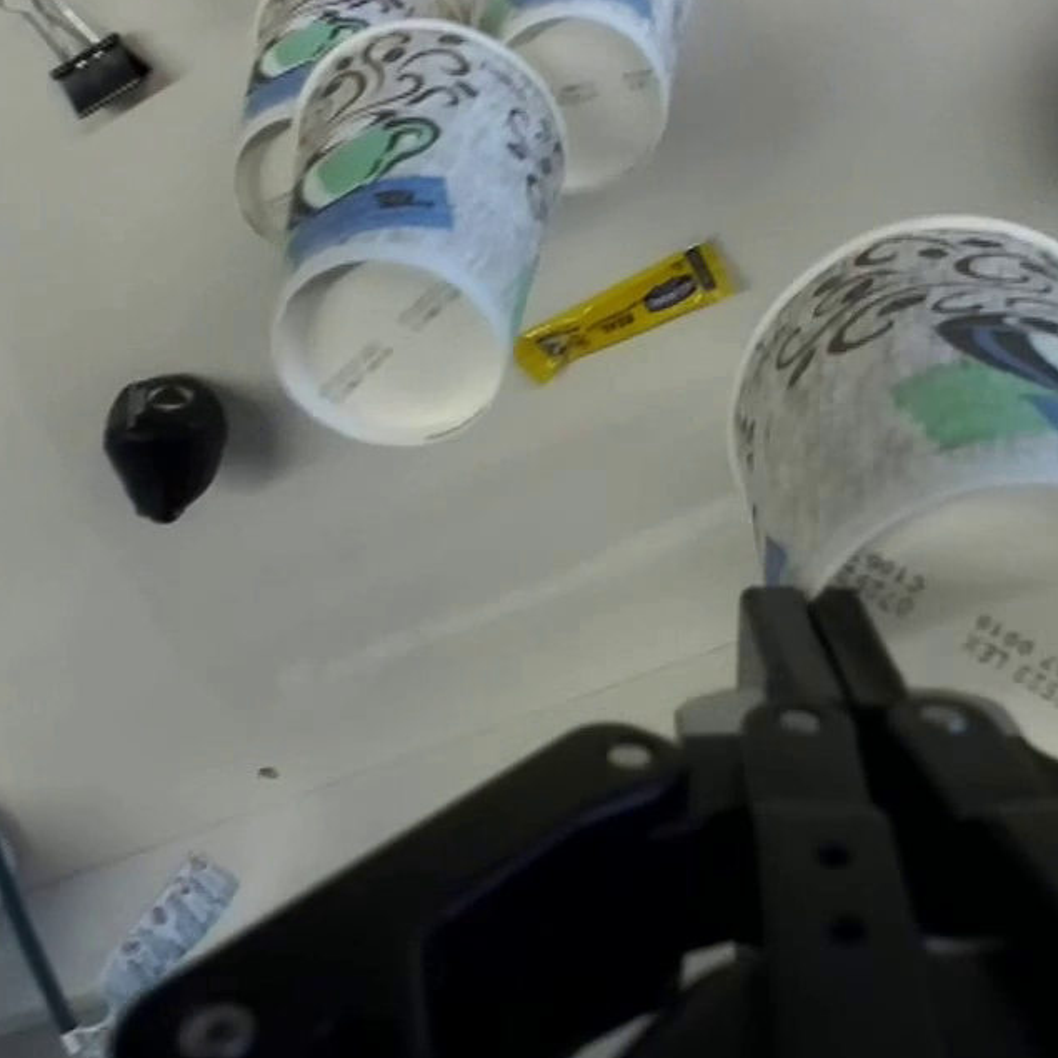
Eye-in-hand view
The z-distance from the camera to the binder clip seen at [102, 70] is 49 cm.
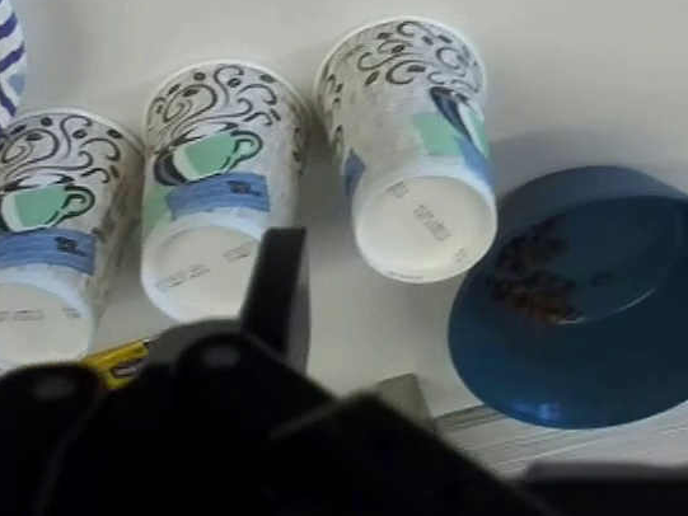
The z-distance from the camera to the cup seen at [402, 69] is 43 cm.
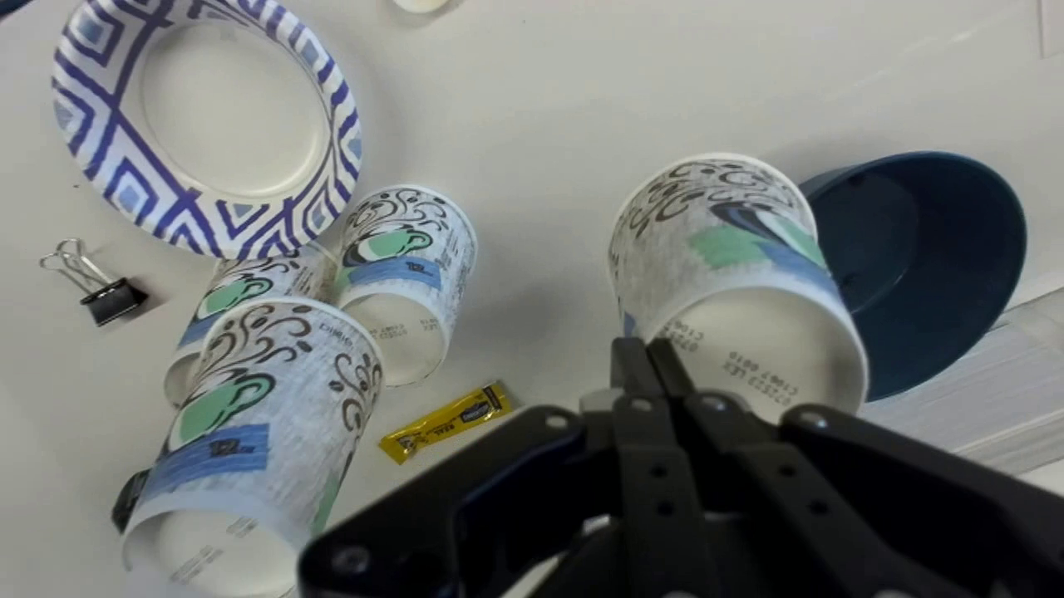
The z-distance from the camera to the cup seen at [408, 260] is 32 cm.
